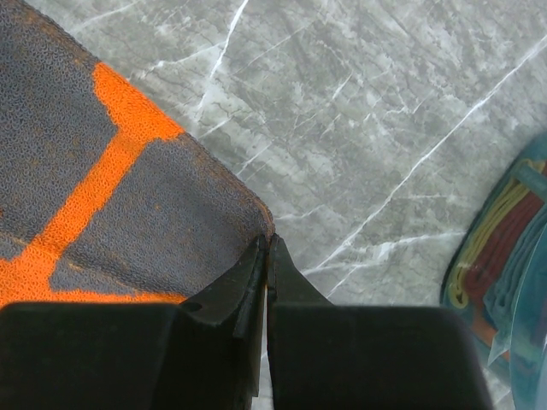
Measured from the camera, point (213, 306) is 75 millimeters away.
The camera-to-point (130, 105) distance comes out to 138 millimeters.
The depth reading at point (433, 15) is 200 millimeters.
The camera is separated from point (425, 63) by 204 millimeters.
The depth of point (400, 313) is 33 millimeters.
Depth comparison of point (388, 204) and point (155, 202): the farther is point (388, 204).
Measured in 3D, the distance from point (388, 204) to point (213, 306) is 164 millimeters.
